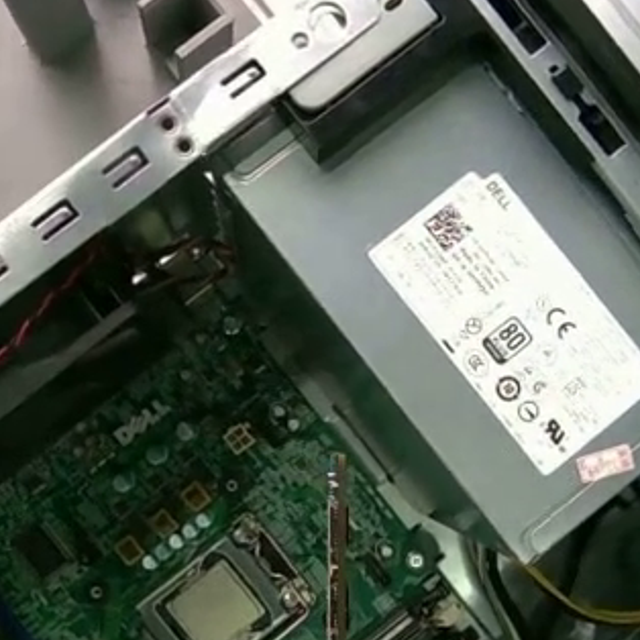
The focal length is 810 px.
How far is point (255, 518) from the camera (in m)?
0.351
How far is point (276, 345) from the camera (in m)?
0.361
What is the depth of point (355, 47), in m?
0.207
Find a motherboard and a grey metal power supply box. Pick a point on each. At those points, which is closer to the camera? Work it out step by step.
Motherboard: pixel (96, 628), depth: about 35.2 cm
Grey metal power supply box: pixel (477, 298), depth: about 21.9 cm
Comparison: 21.9 < 35.2
Closer to the camera: grey metal power supply box
